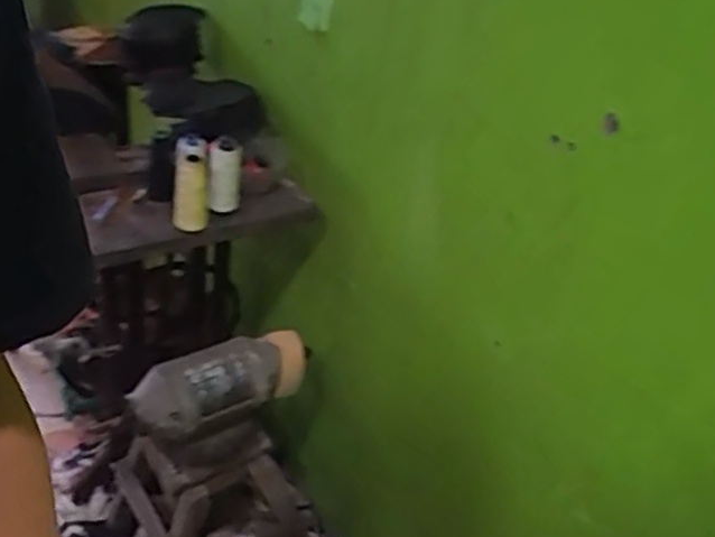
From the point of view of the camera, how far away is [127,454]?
54.43 inches

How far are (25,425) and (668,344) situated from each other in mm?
623

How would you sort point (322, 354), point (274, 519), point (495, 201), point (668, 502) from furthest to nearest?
1. point (274, 519)
2. point (322, 354)
3. point (495, 201)
4. point (668, 502)

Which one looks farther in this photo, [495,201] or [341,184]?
[341,184]

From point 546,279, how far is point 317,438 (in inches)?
30.24

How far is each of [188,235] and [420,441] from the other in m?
0.486

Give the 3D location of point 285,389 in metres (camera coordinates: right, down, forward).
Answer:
(-0.123, 0.207, 1.284)

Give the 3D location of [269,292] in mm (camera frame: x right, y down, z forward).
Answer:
(-184, 49, 1566)

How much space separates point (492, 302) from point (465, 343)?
3.31 inches

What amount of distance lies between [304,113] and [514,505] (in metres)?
0.697

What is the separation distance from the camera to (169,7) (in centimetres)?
143.1

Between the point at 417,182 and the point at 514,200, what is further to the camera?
the point at 417,182

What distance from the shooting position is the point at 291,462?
161.2cm

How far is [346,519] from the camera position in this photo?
1491mm

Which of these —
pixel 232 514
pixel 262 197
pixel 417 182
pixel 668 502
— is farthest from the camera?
pixel 232 514

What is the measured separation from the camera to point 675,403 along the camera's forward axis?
0.801 m

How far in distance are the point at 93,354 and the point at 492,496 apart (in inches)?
29.75

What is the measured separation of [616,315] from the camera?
0.817m

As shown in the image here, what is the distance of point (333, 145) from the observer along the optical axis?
119.3 centimetres

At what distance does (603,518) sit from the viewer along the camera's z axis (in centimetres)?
91.3

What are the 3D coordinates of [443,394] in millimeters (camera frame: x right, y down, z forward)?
(127, 185, 1108)

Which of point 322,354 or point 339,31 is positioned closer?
point 339,31

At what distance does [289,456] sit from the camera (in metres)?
1.617
